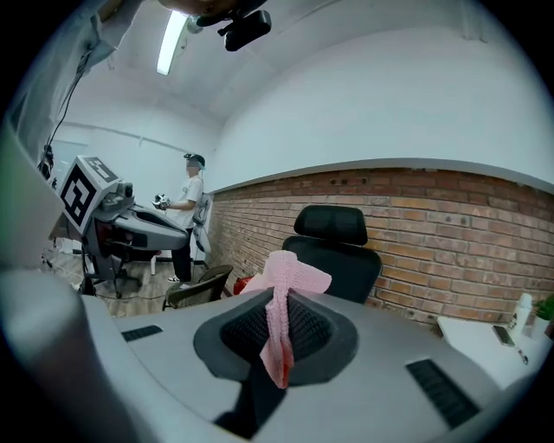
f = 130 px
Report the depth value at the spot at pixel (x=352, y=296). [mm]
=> 561 mm
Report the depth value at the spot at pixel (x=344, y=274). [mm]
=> 621 mm
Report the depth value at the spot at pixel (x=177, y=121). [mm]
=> 1990 mm
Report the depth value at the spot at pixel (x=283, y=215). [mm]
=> 1162 mm
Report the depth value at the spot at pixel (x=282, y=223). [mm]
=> 1149 mm
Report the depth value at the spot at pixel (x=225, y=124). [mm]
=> 2824 mm
